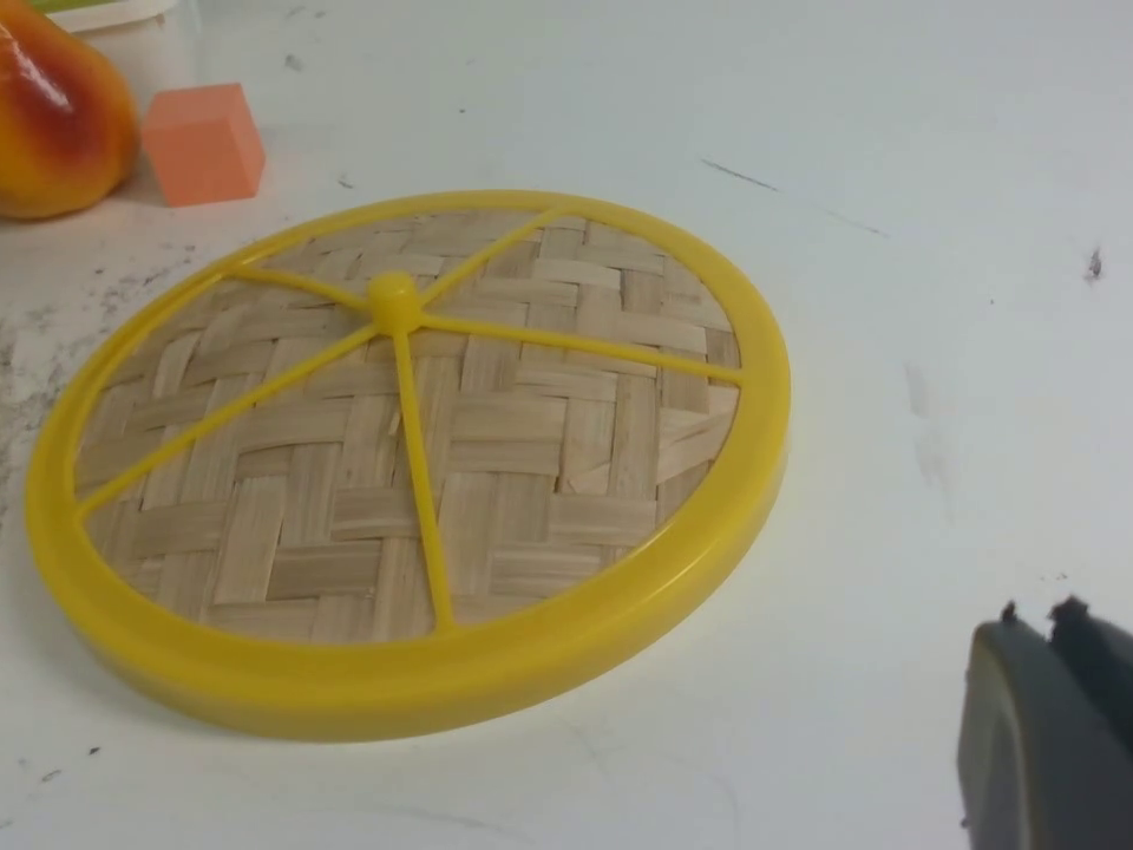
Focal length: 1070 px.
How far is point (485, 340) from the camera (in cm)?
30.7
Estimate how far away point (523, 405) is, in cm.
28.9
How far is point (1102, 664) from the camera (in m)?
0.105
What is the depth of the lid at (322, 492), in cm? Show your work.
True size ≈ 20.7 cm
Edge pixels: (45, 576), (783, 355)
Size in pixels = √((783 − 45)² + (576 − 355)²) = 770 px
Distance from the camera = focal length × true size / size in pixels = 1070 × 20.7 / 770 = 28.8 cm
